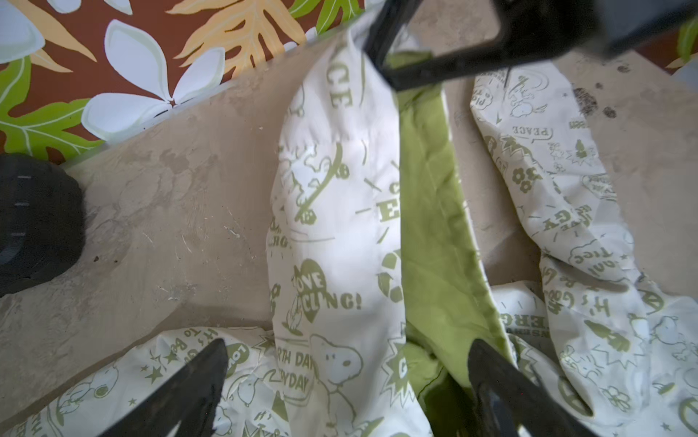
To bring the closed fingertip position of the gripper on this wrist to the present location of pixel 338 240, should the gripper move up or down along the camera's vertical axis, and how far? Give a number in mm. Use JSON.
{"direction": "up", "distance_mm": 39}

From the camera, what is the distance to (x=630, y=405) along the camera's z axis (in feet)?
0.60

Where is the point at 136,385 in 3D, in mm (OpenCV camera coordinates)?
(-208, 156, 241)

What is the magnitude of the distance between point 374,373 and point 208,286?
242 mm

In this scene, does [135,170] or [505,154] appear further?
[135,170]

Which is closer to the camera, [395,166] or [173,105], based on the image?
[395,166]

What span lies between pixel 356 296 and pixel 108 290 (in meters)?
0.33

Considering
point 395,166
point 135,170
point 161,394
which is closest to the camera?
point 161,394

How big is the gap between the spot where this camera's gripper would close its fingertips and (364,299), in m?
0.03

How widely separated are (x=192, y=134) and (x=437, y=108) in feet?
1.22

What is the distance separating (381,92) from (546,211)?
0.843ft

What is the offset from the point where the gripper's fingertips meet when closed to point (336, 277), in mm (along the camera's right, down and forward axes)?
(-5, -22, 27)

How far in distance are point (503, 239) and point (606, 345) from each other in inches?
5.00

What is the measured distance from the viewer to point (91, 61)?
310mm

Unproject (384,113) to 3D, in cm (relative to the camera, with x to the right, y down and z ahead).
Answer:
(1.7, -4.3, 11.1)

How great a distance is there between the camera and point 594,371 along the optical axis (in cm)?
19.0

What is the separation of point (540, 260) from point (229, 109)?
466mm

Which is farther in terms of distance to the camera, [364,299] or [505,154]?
[505,154]

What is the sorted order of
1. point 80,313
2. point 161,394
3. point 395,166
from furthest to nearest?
point 80,313
point 395,166
point 161,394

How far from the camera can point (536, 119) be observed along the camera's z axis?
35.6cm

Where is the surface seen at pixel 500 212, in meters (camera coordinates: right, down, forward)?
(0.197, -0.005, 0.314)

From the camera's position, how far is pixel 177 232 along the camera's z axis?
30.9 centimetres

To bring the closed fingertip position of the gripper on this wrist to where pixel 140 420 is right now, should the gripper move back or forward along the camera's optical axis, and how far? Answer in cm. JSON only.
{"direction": "back", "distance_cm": 3.6}

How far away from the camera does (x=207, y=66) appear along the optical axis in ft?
1.28

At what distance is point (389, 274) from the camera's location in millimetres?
122

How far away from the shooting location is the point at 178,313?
0.909ft

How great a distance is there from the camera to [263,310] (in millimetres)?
277
